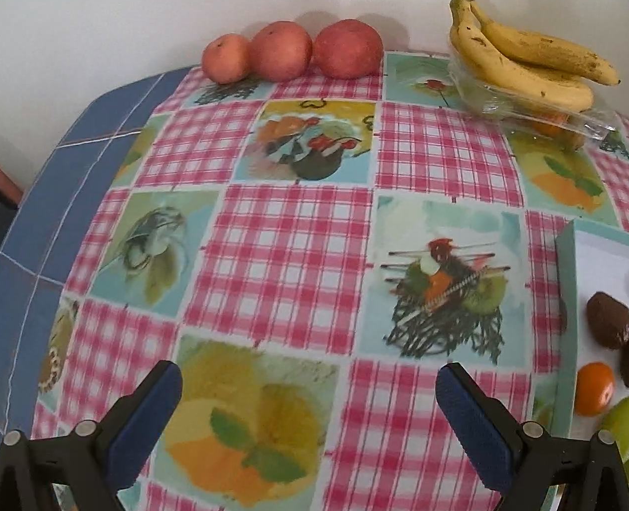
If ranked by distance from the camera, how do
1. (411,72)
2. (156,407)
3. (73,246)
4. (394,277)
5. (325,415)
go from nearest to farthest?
1. (156,407)
2. (325,415)
3. (394,277)
4. (73,246)
5. (411,72)

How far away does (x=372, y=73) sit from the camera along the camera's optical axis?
0.313m

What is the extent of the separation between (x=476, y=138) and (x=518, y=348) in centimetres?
18.5

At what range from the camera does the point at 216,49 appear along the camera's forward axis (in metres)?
0.304

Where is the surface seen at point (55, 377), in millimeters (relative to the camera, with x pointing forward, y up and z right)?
(197, -112, -248)

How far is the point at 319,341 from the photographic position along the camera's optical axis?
0.612 feet

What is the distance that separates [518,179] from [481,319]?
0.128 meters

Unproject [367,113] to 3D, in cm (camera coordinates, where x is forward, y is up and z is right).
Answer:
(27.0, 13.7, 5.1)

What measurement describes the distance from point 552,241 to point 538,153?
0.324ft

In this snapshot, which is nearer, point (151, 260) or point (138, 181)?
point (151, 260)

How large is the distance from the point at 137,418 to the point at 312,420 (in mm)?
123

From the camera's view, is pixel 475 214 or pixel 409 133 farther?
pixel 409 133

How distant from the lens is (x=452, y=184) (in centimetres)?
21.7

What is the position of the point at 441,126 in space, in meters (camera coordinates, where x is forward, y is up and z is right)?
(0.251, 0.121, 0.119)

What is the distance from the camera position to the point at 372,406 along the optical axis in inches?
6.43

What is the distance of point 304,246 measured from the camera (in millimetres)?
218

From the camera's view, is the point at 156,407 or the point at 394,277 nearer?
the point at 156,407

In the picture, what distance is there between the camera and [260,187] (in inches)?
9.71

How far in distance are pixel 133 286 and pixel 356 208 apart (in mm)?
193

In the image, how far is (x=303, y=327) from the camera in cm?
19.2

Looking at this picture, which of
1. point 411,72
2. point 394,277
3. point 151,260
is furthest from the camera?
point 411,72

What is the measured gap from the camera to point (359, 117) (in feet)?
0.879

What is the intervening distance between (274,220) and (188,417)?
6.17 inches
